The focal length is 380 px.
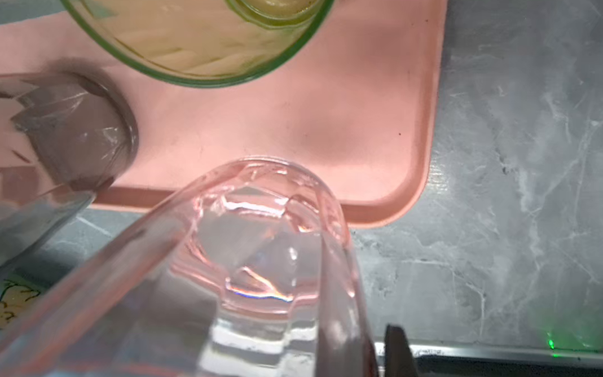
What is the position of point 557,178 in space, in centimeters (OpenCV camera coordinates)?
(14.0, -0.5, 18.8)

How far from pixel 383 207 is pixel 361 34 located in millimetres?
88

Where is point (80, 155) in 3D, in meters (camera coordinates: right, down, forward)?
(-0.096, -0.016, 0.190)

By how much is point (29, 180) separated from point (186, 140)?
7.1 centimetres

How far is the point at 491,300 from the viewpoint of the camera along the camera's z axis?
225 mm

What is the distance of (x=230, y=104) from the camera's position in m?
0.207

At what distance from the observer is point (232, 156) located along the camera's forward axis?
0.218 metres

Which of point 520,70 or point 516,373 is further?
point 516,373

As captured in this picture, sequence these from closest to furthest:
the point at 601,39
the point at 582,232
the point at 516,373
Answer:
the point at 601,39 < the point at 582,232 < the point at 516,373

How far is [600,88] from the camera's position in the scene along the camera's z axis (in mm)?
166

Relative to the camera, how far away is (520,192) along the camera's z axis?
195mm

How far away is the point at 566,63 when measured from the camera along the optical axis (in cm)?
16.5

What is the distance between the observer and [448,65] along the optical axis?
17.7 centimetres

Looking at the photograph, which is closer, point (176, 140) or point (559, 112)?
point (559, 112)

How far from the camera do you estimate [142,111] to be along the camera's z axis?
21.9 cm

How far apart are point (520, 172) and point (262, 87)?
145 millimetres

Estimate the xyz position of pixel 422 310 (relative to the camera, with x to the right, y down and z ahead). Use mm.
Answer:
(76, 69, 237)

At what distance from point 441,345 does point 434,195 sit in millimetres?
97

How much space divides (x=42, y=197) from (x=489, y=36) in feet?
0.670

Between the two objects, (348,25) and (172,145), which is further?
(172,145)

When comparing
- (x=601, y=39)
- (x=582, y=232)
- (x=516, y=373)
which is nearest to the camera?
(x=601, y=39)

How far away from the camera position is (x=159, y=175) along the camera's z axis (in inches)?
9.12

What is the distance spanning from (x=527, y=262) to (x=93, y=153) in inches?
9.23
